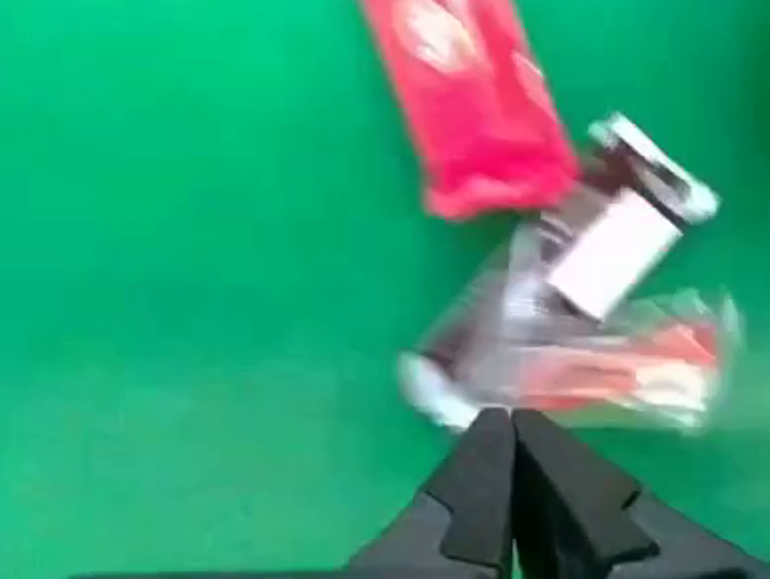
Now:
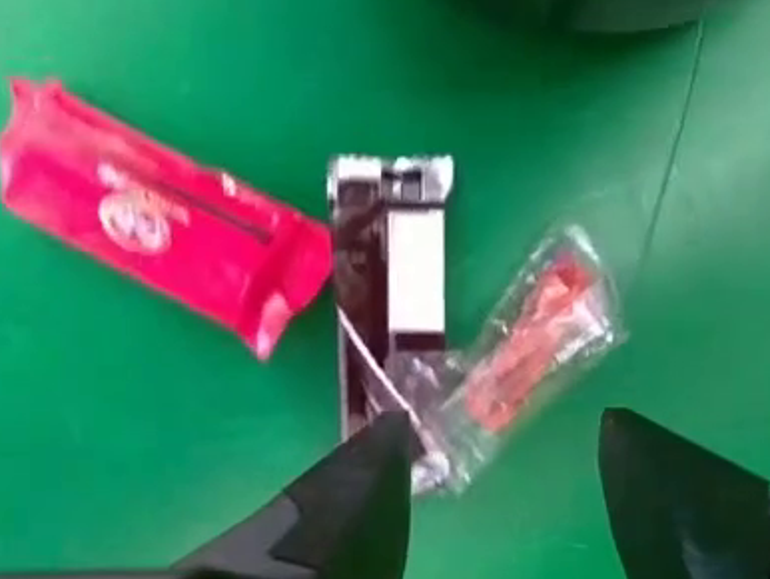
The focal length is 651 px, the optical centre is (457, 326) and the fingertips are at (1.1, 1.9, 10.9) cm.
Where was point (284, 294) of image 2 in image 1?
[496, 181]
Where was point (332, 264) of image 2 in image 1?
[560, 194]
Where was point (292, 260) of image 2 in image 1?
[525, 164]
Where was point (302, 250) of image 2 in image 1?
[540, 161]
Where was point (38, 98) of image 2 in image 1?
out of view
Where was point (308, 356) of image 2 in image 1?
[465, 247]
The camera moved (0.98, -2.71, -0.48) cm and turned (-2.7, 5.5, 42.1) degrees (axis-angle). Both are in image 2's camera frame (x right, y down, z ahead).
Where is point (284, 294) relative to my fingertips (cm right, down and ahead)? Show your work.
In image 1: (496, 181)
Lens distortion: small
With the camera's turn undone = (496, 181) rotated by (2.7, -5.5, -42.1) degrees = (319, 184)
Shift in y = 184 − 294 = -110 px
Pixels from centre = 184 − 326 = -142 px
Depth = (focal length × move down − pixels from centre × move ahead) ÷ shift = (651 × (-2.71) − (-142) × (-0.48)) ÷ (-110) = (-1764.21 − 68.16) ÷ (-110) = -1832.37 ÷ (-110) = 16.7 cm
Right of the camera = (x − centre x) × depth ÷ focal length = (284 − 457) × 16.7 ÷ 651 = -4.4 cm
Down from the camera = (y − centre y) × depth ÷ focal length = (294 − 326) × 16.7 ÷ 651 = -0.8 cm
From the fingertips = (right, down, depth) − fingertips = (-4.4, -0.8, 16.7) − (1.1, 1.9, 10.9) = (-5.5, -2.7, 5.8) cm
Between the fingers? no
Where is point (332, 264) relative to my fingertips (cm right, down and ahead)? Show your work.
In image 1: (560, 194)
Lens distortion: small
With the camera's turn undone = (560, 194) rotated by (2.7, -5.5, -42.1) degrees = (377, 151)
Shift in y = 151 − 264 = -113 px
Pixels from centre = 151 − 326 = -175 px
Depth = (focal length × move down − pixels from centre × move ahead) ÷ shift = (651 × (-2.71) − (-175) × (-0.48)) ÷ (-113) = (-1764.21 − 84) ÷ (-113) = -1848.21 ÷ (-113) = 16.4 cm
Right of the camera = (x − centre x) × depth ÷ focal length = (332 − 457) × 16.4 ÷ 651 = -3.1 cm
Down from the camera = (y − centre y) × depth ÷ focal length = (264 − 326) × 16.4 ÷ 651 = -1.6 cm
From the fingertips = (right, down, depth) − fingertips = (-3.1, -1.6, 16.4) − (1.1, 1.9, 10.9) = (-4.2, -3.5, 5.5) cm
Between the fingers? no
